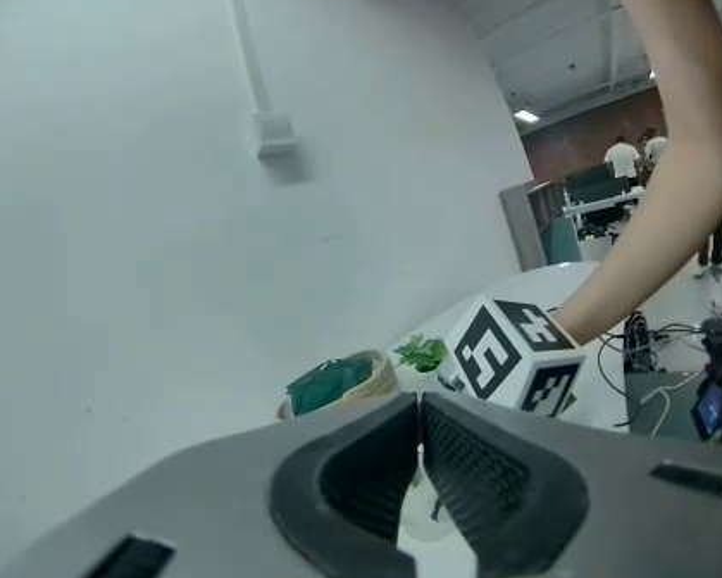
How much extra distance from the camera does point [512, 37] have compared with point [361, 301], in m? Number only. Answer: 0.92
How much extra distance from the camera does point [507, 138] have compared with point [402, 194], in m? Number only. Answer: 0.60
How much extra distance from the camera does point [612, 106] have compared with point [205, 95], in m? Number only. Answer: 2.08
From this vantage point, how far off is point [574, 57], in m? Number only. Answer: 1.83
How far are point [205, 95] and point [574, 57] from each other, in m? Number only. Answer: 4.14
